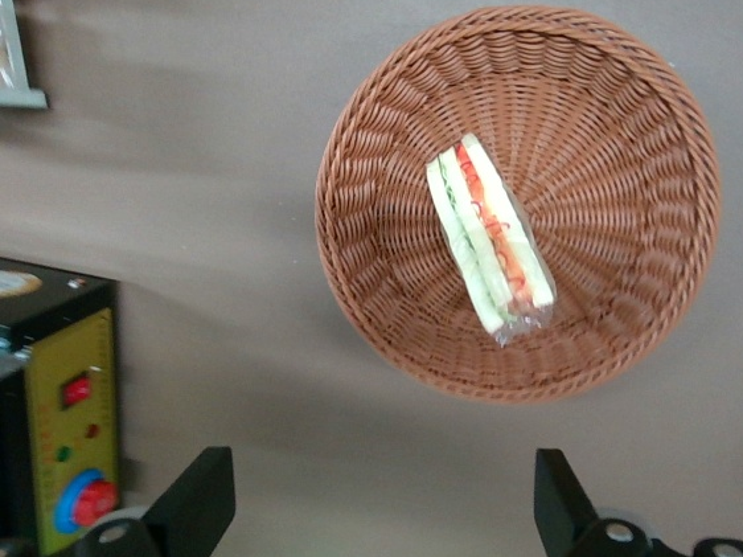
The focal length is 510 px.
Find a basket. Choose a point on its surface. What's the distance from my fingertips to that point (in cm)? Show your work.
Where the fingertips would meet: pixel (388, 455), depth ≈ 16.3 cm
Basket: pixel (591, 128), depth ≈ 38.8 cm
Ahead = object depth - fingertip depth = 38.8 - 16.3 = 22.5 cm
Right of the fingertips ≈ 13.7 cm
Down from the fingertips ≈ -17.6 cm
Total distance = sqrt(ahead^2 + right^2 + down^2) = sqrt(22.5^2 + 13.7^2 + (-17.6)^2) = 31.7 cm
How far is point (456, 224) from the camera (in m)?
0.36
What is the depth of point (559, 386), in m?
0.41
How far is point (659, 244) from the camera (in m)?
0.40
